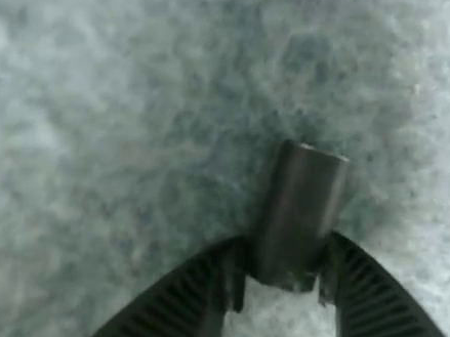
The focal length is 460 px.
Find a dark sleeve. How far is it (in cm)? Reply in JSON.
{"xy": [298, 210], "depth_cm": 10.2}
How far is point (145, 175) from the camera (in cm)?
9.8
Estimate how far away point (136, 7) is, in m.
0.10
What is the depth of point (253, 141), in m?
0.10
